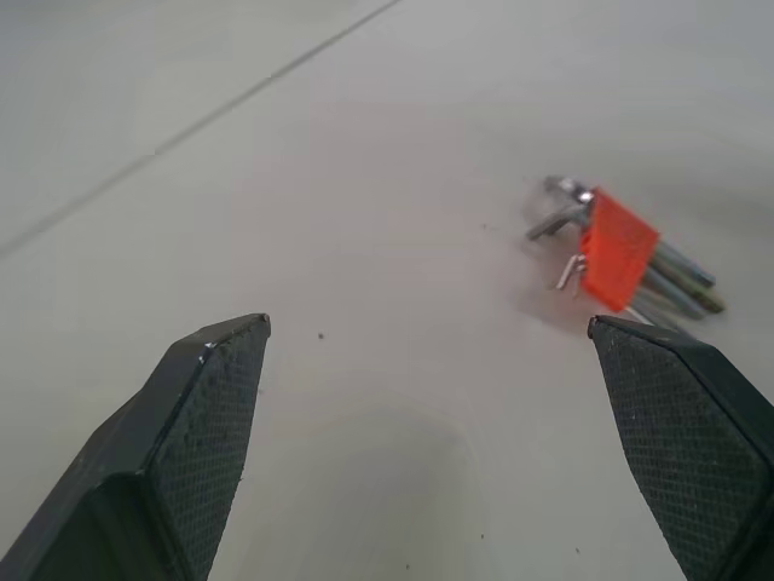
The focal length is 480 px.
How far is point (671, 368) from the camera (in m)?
0.07
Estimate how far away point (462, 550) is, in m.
0.10
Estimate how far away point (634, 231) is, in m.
0.16
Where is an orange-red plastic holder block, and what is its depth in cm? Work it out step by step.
Pixel: (619, 242)
Opposite edges: (582, 239), (645, 267)
Size in pixels = √((645 - 582)² + (267 - 239)²) = 69 px
Real size ≈ 2.1 cm
Depth = focal length × real size / size in pixels = 480 × 2.1 / 69 = 14.6 cm
